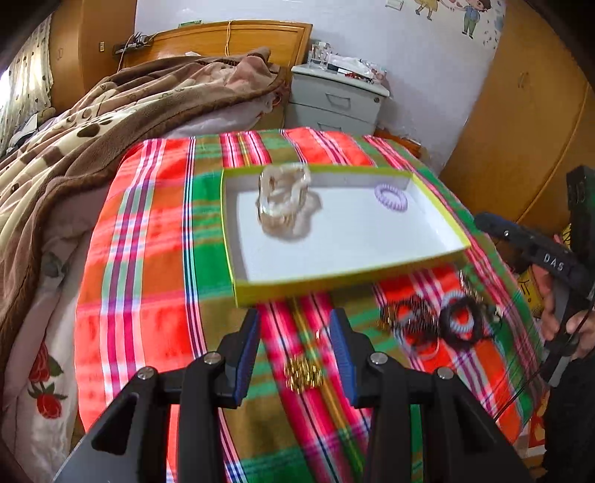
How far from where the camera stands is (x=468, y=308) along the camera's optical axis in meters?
0.206

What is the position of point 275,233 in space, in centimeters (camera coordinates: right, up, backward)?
(-1.8, 2.1, -21.8)

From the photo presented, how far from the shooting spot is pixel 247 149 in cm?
31.5

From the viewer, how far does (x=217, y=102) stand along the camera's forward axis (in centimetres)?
47.3

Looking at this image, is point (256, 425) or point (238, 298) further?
point (238, 298)

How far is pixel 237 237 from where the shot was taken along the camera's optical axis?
0.213 meters

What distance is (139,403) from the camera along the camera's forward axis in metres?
0.048

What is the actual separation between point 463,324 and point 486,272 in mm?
134

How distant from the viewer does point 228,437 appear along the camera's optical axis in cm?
11.2

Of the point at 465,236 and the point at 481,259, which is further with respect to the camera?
the point at 481,259

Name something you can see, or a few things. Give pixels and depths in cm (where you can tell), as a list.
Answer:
- shallow box (334, 280): 17.4 cm
- lilac coil hair tie (391, 197)
- plaid cloth (148, 260): 18.3 cm
- small gold trinket (302, 372): 15.2 cm

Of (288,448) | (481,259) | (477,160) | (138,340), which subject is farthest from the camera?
(477,160)

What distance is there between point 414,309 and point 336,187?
18.1cm

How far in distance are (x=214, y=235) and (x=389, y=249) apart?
0.605 ft

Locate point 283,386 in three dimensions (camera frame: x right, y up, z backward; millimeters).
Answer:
(-8, -93, -143)

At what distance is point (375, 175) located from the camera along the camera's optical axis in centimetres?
29.4

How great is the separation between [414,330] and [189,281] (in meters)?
0.200

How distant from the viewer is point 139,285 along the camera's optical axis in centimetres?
16.6
